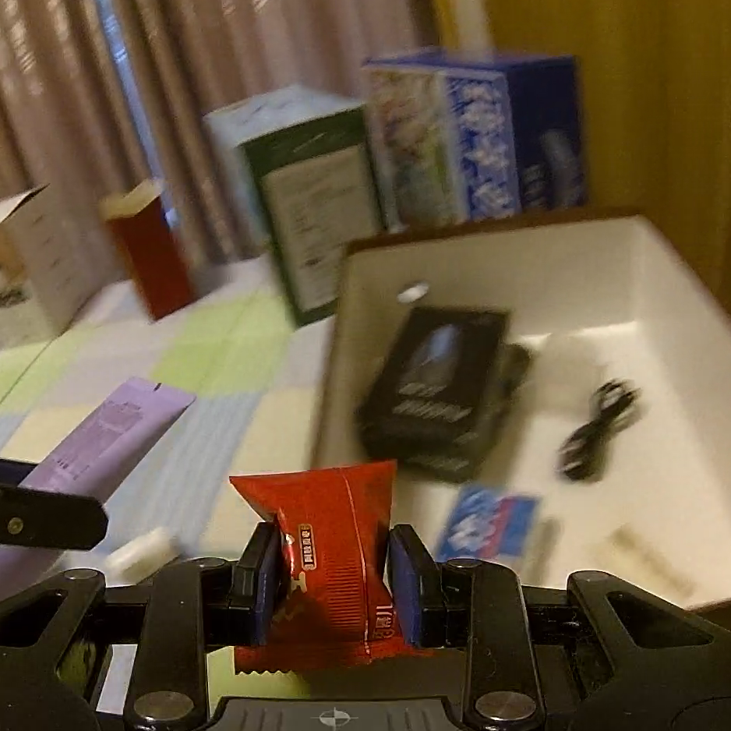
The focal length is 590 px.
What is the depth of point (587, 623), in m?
0.076
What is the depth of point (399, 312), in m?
0.490
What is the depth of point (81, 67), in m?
1.285
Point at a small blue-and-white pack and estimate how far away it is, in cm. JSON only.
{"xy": [487, 521], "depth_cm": 32.4}
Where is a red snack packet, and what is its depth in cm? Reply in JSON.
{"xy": [327, 545], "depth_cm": 13.1}
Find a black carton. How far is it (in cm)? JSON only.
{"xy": [440, 389], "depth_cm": 37.7}
